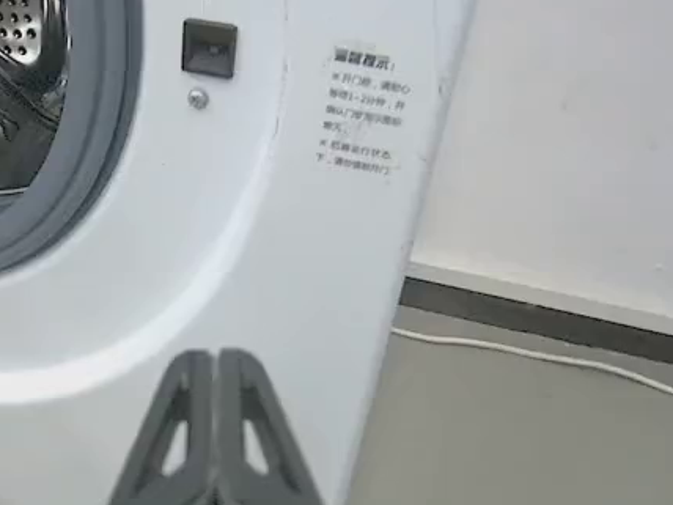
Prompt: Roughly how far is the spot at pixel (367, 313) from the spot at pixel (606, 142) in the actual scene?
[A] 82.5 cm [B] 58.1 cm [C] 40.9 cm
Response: [B] 58.1 cm

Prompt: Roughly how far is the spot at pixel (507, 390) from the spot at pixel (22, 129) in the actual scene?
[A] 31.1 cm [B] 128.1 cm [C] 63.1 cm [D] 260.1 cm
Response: [C] 63.1 cm

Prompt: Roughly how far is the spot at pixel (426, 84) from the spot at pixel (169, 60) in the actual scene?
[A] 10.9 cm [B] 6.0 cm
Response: [A] 10.9 cm

